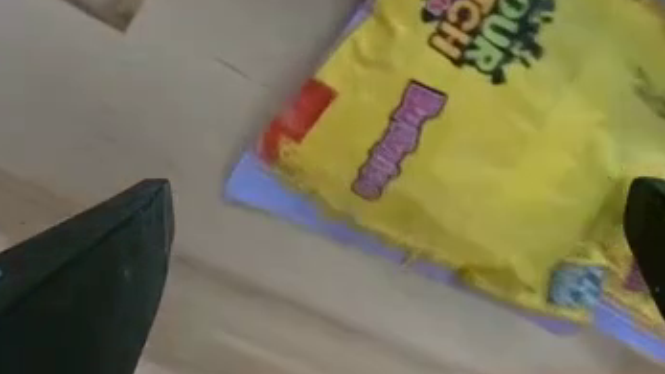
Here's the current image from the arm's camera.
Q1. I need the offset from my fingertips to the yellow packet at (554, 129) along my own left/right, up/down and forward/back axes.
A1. right 1.1 inches, up 0.3 inches and forward 0.7 inches

